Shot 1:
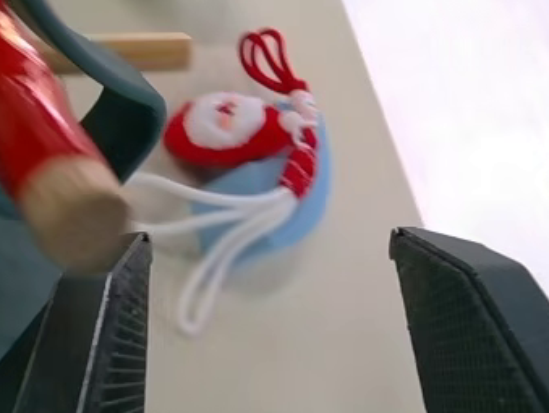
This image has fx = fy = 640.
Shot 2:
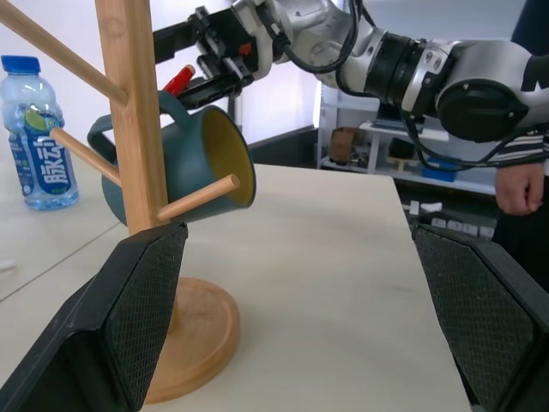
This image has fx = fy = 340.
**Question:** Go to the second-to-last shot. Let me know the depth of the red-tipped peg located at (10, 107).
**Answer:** roughly 7.6 centimeters

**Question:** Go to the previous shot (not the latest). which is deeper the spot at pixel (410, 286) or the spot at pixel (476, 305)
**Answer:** the spot at pixel (410, 286)

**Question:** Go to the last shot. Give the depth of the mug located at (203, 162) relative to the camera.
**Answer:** roughly 22.2 centimeters

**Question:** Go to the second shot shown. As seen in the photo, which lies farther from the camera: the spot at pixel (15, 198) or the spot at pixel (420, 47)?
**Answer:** the spot at pixel (15, 198)

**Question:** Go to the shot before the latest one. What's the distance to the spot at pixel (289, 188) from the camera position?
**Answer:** roughly 36.7 centimeters

